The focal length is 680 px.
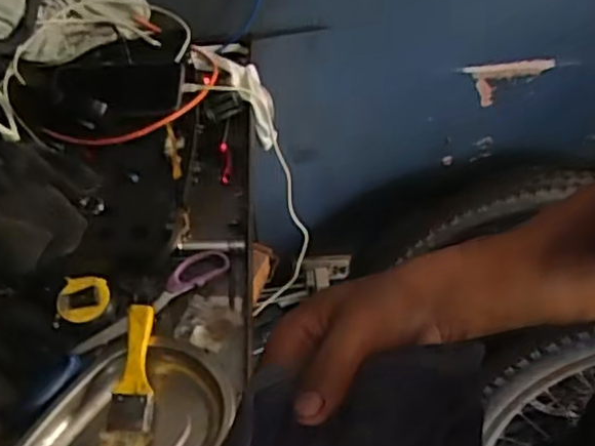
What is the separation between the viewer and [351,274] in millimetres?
1431

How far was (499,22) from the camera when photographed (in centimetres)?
108.1

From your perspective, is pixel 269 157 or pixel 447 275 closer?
pixel 447 275

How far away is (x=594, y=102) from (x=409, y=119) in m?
0.29

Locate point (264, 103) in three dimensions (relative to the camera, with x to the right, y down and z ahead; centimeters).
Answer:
(-4.3, -15.5, 88.5)

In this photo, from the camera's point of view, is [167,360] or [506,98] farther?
[506,98]

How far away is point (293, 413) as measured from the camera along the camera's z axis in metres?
0.34

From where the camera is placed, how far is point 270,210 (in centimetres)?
116.1

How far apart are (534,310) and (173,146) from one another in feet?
1.71

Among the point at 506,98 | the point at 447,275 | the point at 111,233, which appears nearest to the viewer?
the point at 447,275

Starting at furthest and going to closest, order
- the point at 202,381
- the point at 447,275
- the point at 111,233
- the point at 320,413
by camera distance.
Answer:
the point at 111,233
the point at 202,381
the point at 447,275
the point at 320,413

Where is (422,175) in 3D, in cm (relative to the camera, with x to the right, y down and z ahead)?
(22.0, -8.3, 120.9)

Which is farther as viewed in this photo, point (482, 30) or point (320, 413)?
point (482, 30)

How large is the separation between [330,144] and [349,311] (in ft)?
2.59

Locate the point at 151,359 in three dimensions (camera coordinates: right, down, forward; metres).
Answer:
(-0.138, 0.129, 0.641)

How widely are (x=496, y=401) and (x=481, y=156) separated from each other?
406mm

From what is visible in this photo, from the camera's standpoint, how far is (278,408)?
1.095 feet

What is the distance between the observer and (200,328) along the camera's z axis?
67.8 centimetres

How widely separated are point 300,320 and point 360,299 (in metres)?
0.04

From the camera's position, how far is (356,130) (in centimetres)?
114.1

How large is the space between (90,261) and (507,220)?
0.68m

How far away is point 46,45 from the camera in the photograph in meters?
0.85

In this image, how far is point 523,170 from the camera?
119.3 centimetres
